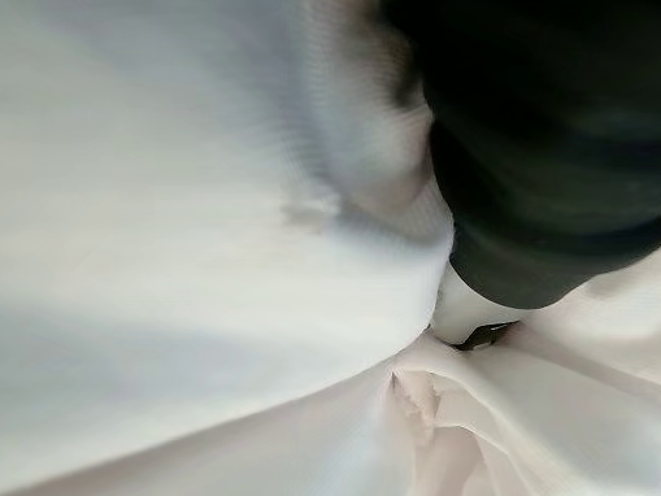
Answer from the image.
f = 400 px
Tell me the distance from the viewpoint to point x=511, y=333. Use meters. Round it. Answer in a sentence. The distance between the lens and point x=511, y=333 is 0.10 meters.
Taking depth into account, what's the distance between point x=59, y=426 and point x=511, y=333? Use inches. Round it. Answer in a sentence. The straight-line distance between point x=59, y=426 and point x=511, y=333 is 4 inches.
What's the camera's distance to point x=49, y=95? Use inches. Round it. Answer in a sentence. The depth of point x=49, y=95 is 2 inches.
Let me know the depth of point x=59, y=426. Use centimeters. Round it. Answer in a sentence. Relative to the camera, point x=59, y=426 sits at a depth of 7 centimeters.
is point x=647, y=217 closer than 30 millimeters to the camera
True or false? False
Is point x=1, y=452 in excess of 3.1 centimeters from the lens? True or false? True
